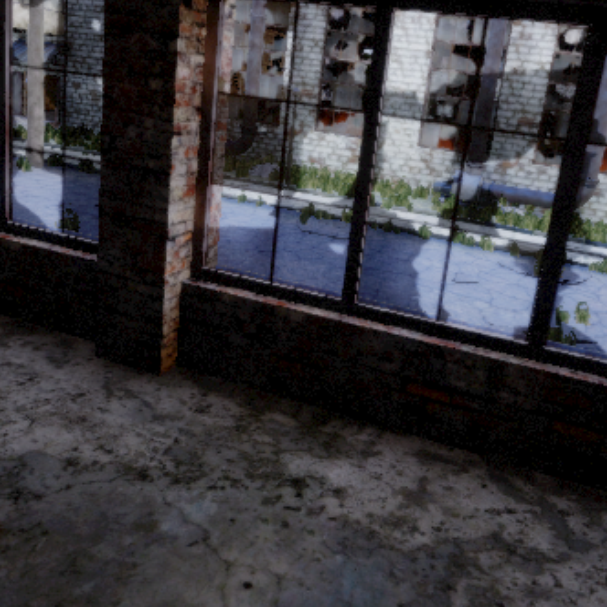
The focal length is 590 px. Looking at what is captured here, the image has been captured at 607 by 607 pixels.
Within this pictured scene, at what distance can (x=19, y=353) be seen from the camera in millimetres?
4807

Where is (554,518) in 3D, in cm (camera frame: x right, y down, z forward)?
(148, 122, 346)

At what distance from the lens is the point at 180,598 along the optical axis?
282cm

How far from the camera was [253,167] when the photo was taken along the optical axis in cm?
2272

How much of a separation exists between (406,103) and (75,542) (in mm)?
21710

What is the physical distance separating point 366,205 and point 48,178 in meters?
16.0

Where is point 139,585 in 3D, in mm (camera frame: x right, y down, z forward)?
(-704, 1223, 2875)

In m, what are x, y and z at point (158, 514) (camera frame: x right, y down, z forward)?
(-0.73, 1.06, 3.29)

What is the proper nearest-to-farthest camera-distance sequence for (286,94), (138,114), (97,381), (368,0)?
1. (368,0)
2. (138,114)
3. (97,381)
4. (286,94)

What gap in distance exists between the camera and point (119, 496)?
3.40 m

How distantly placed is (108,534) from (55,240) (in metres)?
2.82

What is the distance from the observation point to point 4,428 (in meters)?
3.90

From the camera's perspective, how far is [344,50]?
129 ft

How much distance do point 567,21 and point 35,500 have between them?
392 cm

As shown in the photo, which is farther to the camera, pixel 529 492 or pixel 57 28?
pixel 57 28

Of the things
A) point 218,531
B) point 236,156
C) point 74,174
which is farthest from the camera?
point 236,156

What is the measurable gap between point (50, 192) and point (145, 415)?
13.4 meters

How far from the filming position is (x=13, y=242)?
5152 millimetres

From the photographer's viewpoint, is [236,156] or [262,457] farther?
[236,156]

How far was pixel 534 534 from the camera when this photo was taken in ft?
10.9

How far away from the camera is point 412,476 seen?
12.3 ft

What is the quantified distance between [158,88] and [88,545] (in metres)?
2.75

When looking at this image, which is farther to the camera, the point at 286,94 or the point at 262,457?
the point at 286,94
